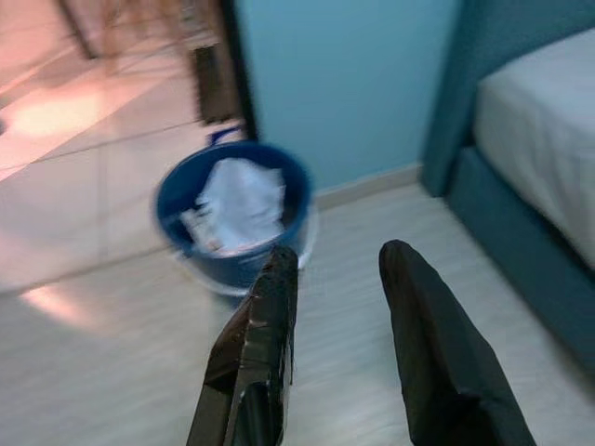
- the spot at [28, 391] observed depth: 32.0 inches
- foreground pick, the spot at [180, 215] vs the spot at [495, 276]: the spot at [180, 215]
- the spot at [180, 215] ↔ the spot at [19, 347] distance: 19.7 inches
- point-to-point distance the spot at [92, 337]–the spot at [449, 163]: 36.3 inches
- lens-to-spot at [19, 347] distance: 33.8 inches
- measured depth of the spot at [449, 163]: 36.1 inches
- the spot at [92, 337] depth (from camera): 33.9 inches
